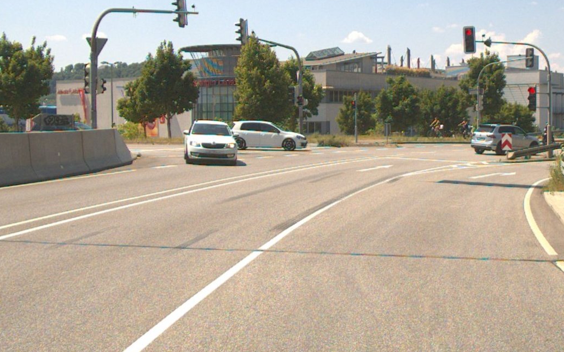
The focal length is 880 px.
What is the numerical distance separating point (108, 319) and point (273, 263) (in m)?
3.34

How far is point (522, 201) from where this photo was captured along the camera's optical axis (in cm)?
1936

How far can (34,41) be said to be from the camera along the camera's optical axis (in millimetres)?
73583

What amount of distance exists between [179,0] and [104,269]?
33.6m

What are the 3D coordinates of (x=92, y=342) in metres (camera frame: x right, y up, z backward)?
(-1.34, -1.13, -6.52)

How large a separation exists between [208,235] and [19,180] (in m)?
10.6

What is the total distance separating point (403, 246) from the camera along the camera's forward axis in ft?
39.4

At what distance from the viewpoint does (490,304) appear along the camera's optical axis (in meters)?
8.01

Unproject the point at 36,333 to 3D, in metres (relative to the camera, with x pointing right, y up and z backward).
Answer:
(-1.81, -1.11, -6.82)

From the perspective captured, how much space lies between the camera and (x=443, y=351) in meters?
6.32

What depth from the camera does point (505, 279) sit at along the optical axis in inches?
368

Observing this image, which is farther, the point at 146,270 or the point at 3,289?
the point at 146,270

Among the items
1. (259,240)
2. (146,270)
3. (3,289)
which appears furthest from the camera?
(259,240)

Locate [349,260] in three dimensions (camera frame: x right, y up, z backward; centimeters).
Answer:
(82, -97, -1063)

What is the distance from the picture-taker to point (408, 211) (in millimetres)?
16833

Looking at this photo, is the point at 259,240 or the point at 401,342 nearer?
the point at 401,342

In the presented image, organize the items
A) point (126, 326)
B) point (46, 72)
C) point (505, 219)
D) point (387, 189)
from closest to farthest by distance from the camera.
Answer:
point (126, 326)
point (505, 219)
point (387, 189)
point (46, 72)

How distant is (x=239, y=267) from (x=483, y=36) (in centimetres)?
3822

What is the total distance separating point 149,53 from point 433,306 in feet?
232

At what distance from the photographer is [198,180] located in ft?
79.9

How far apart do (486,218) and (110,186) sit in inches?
392

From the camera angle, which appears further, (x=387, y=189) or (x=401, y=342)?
(x=387, y=189)

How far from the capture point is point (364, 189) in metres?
22.6
